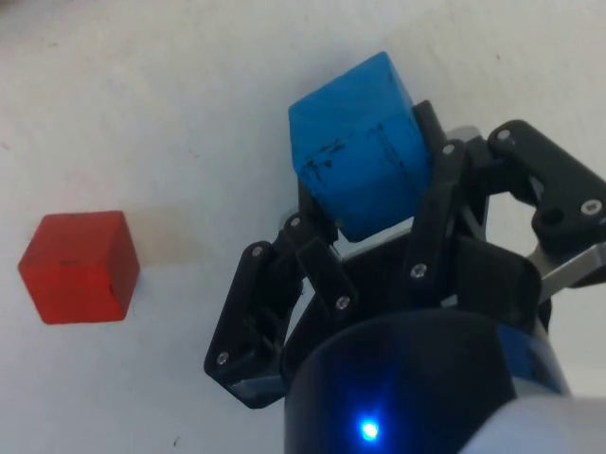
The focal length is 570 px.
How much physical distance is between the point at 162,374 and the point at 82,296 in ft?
0.486

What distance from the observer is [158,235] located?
371 millimetres

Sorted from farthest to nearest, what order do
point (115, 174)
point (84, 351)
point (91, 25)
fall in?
point (84, 351) → point (115, 174) → point (91, 25)

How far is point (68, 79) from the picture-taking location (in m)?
0.303

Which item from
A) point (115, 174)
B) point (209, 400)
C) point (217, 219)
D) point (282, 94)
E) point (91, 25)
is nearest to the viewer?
point (91, 25)

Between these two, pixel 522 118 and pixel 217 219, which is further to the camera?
pixel 217 219

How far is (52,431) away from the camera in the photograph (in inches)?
19.92

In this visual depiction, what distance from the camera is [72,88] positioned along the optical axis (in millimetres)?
306

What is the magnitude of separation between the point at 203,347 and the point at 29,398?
15.7cm

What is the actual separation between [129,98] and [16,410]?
315 millimetres

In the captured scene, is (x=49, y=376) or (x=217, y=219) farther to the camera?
(x=49, y=376)

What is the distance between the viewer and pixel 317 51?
0.298 metres

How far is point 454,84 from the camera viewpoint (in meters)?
0.312

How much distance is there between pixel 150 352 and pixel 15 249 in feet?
0.414

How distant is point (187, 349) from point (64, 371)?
99 millimetres

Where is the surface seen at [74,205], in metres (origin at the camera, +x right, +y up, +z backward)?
(-0.141, 0.019, -0.354)

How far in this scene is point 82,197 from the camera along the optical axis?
1.149 ft

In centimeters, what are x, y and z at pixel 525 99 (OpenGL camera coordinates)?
(12.1, 7.6, -32.0)

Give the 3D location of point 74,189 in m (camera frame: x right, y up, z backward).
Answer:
(-0.138, 0.028, -0.347)

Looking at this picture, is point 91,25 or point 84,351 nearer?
point 91,25

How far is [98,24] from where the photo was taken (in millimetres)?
285

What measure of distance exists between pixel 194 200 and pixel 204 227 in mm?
21

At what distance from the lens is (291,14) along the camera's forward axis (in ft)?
0.937
